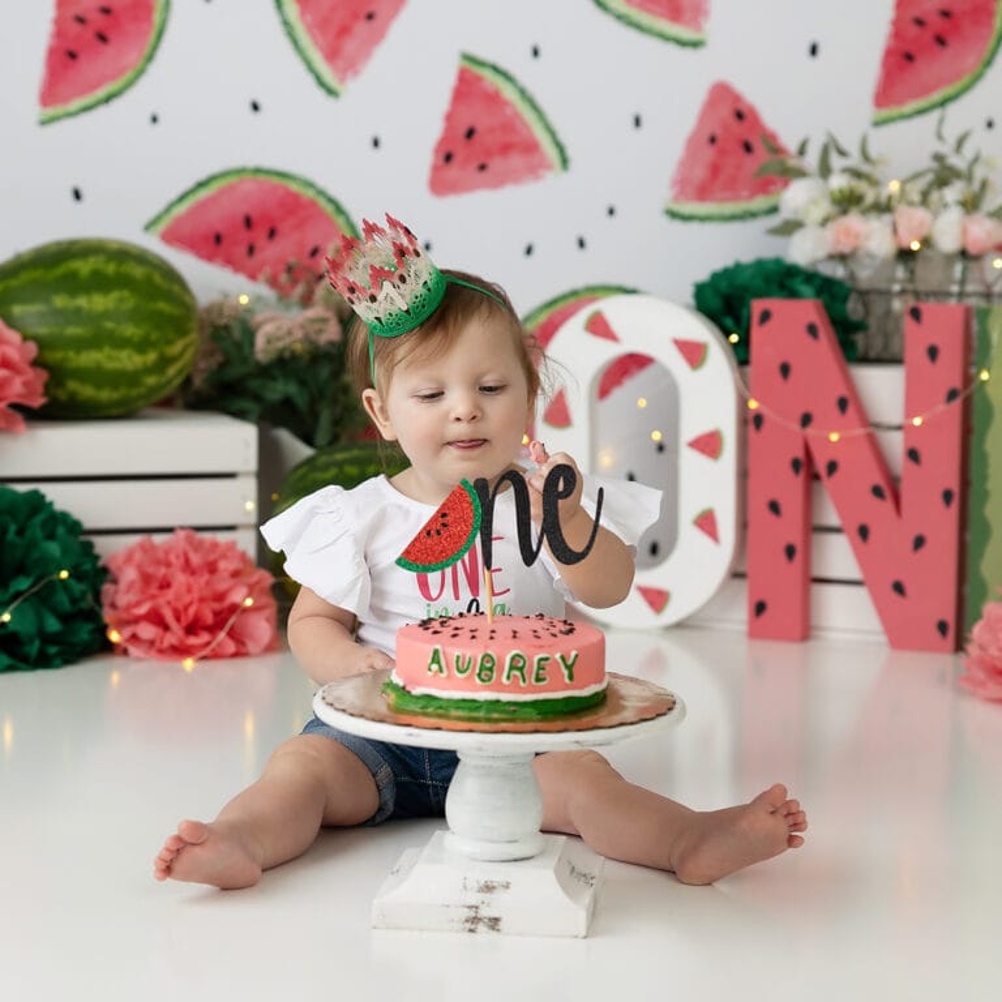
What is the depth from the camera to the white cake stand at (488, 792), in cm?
181.2
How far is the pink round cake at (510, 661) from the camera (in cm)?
174.5
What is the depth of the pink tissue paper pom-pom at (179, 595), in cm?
326.0
